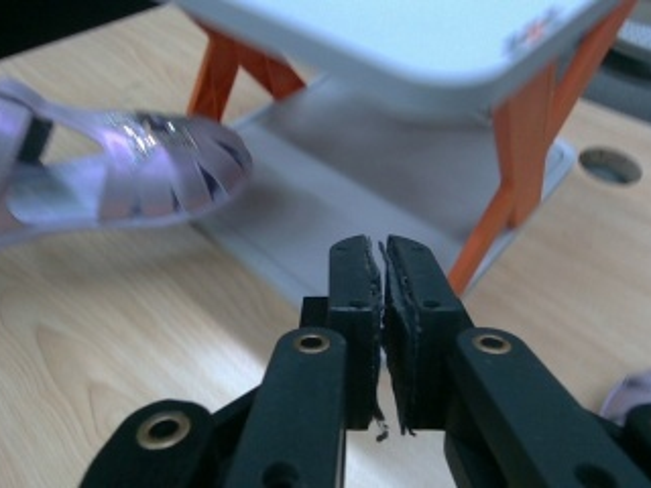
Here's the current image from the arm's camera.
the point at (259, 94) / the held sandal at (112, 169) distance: 22.8 centimetres
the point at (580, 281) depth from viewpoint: 28.2 centimetres
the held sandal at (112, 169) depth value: 23.5 centimetres
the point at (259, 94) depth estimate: 43.1 centimetres
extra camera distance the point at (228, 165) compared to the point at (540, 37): 13.3 centimetres
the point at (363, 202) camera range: 31.9 centimetres
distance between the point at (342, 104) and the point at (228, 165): 17.6 centimetres
